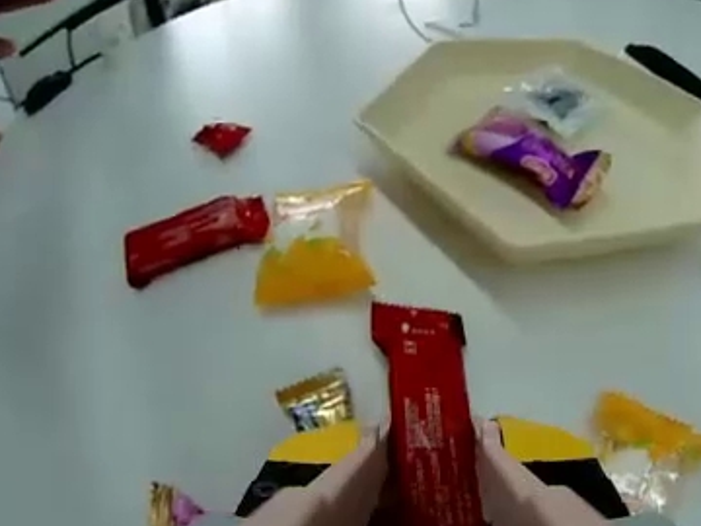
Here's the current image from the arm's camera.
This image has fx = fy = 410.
How far would I have to move to get from the spot at pixel (174,76) to the spot at pixel (145,92) in a straight line, in millimeters? A rough figure will do.
Roughly 37mm in a straight line.
Find the distance between the spot at pixel (332,152) and the camera. (Unit: millimeters) A rough figure will do.
I'd estimate 245mm.
How far does the spot at pixel (145,92) lie from the point of view of this shot, in millimeters? A rough figure will do.
It's 381mm away.
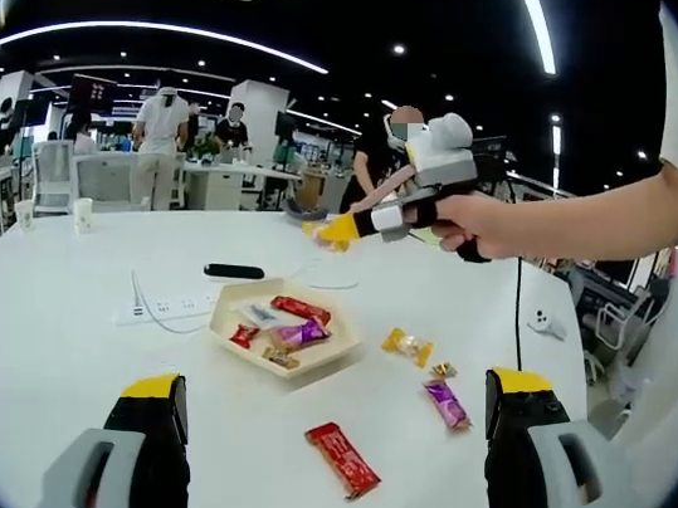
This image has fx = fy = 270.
How far would I have to move to get from the shared tray at (335,351) to the hexagonal tray at (284,342) in a straight line, in millimeters? A rough figure will do.
Roughly 65mm in a straight line.
Find the distance between the shared tray at (335,351) and the camera. (Unit: millimeters) A rough figure will do.
I'd estimate 317mm.
How far does the spot at pixel (122,343) lie from the point of view of this shot, in millimeters? A rough figure will do.
It's 238mm away.
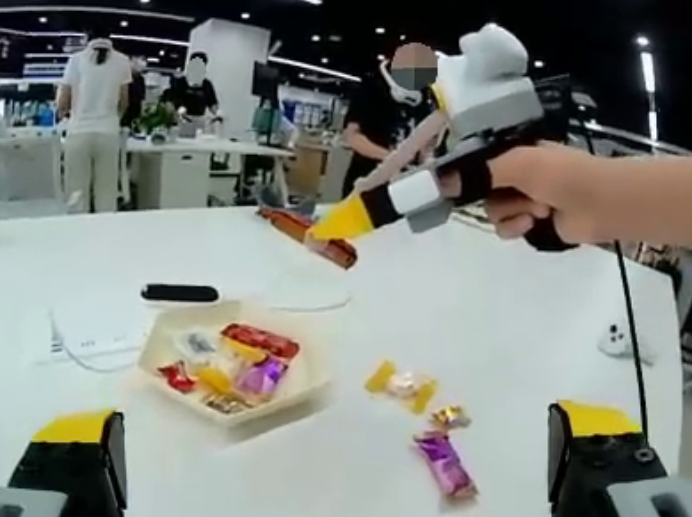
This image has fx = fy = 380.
How far would I have to move to get from the spot at pixel (193,151) to the spot at pixel (511,71) in a straight line, in millimeters? A rough figure will do.
Roughly 2772mm in a straight line.
Find the distance between the spot at pixel (329,63) and the camera. (Unit: millimeters) A rough figure will do.
I'd estimate 5511mm.
How far does the remote at (180,292) lie from the point of view of this shot, in millimeters? A rough figure will do.
It's 519mm away.
